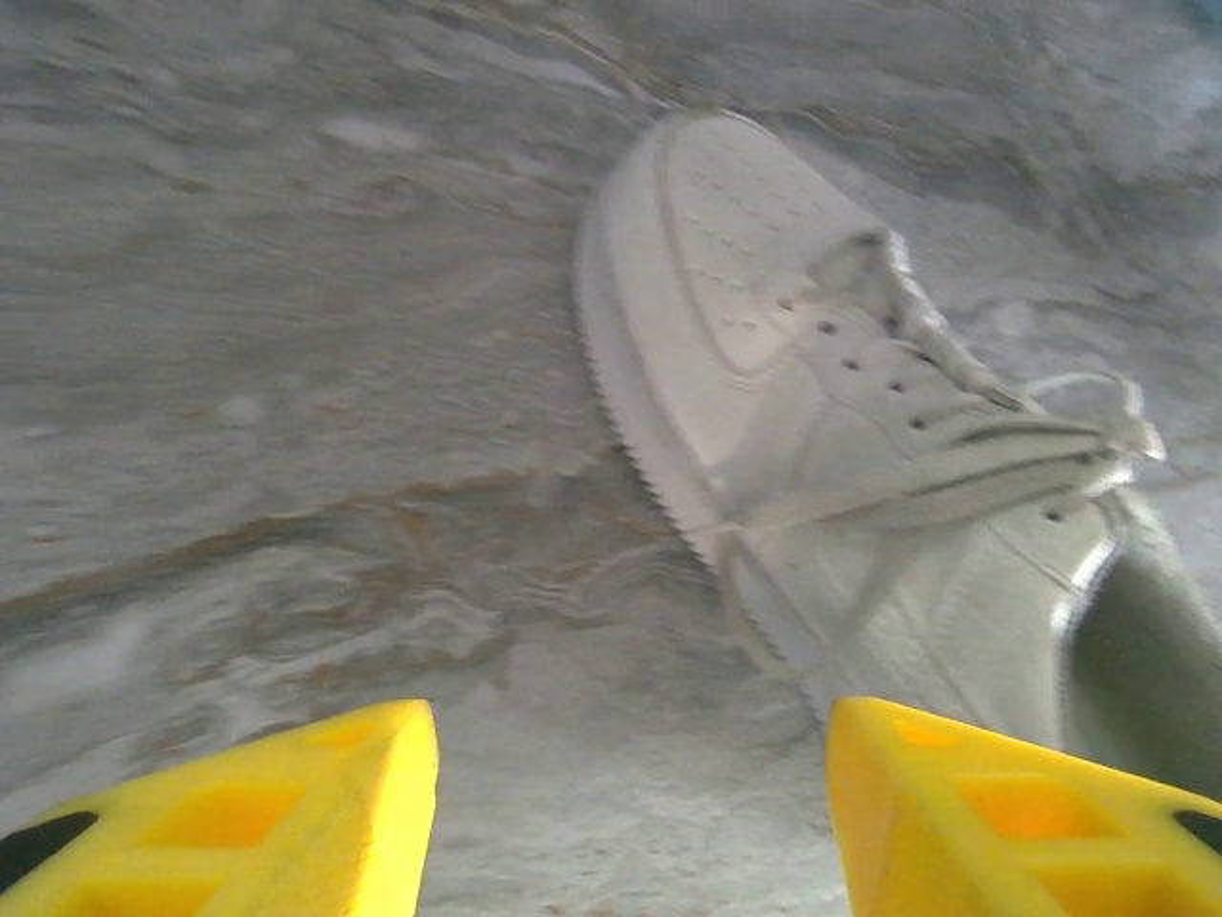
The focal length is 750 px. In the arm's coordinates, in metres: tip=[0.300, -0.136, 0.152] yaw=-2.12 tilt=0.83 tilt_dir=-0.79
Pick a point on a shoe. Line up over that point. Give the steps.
Shoe: pixel (860, 438)
Where the gripper would land: (509, 738)
Gap right in the image ≈ 0.085 m
Gap up in the image ≈ 0.078 m
Image right, in the arm's axes = (cos(yaw), sin(yaw)) = (cos(-2.12), sin(-2.12)) = (-0.522, -0.853)
Image up, in the arm's axes = (-sin(yaw), cos(yaw)) = (0.853, -0.522)
Move = gap right * image right + gap up * image up = 0.085 * (-0.522, -0.853) + 0.078 * (0.853, -0.522) = (0.022, -0.113) m
Target = tip + move = (0.300, -0.136) + (0.022, -0.113) = (0.322, -0.249) m
Length of the move = sqrt(0.022^2 + (-0.113)^2) = 0.115 m
Lined up before the move (within 0.02 m)? 0.115 >= 0.02, so no
